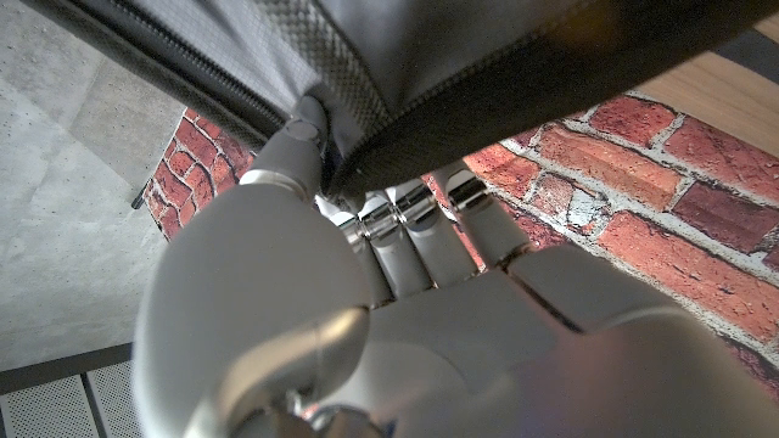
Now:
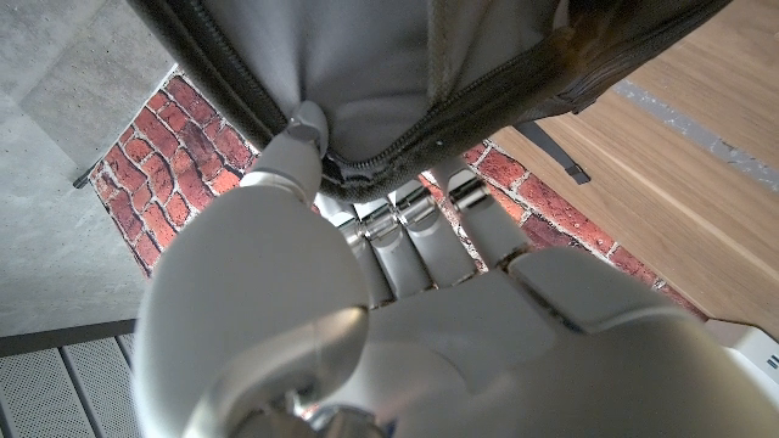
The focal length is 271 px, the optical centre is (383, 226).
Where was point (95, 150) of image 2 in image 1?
[145, 169]
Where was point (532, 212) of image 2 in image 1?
[696, 178]
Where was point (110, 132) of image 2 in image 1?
[155, 148]
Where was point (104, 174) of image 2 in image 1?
[154, 192]
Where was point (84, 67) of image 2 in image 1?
[120, 84]
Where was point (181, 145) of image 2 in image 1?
[219, 152]
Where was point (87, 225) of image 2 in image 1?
[150, 244]
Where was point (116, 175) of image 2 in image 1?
[164, 192]
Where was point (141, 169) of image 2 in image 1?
[185, 183]
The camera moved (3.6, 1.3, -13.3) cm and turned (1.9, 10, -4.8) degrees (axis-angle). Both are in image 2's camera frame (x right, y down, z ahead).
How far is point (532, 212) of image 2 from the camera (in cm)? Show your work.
In image 1: (696, 178)
Lens distortion: small
Corrected for the turn = (696, 178) rotated by (-1.9, -10, 4.8) degrees = (605, 214)
Disparity in x = 605 - 532 = 73 px
Pixels from centre = 605 - 383 = 222 px
Depth = (focal length * move right - pixels from centre * move ahead) / disparity = (271 * 3.6 - 222 * (-13.3)) / 73 = (975.6 - (-2952.6)) / 73 = 3928.2 / 73 = 53.8 cm
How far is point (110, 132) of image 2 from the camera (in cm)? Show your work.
In image 1: (155, 148)
Lens distortion: small
Corrected for the turn = (155, 148) rotated by (-1.9, -10, 4.8) degrees = (72, 120)
Disparity in x = 72 - 110 = -38 px
Pixels from centre = 72 - 383 = -311 px
Depth = (focal length * move right - pixels from centre * move ahead) / disparity = (271 * 3.6 - (-311) * (-13.3)) / (-38) = (975.6 - 4136.3) / (-38) = -3160.7 / (-38) = 83.2 cm
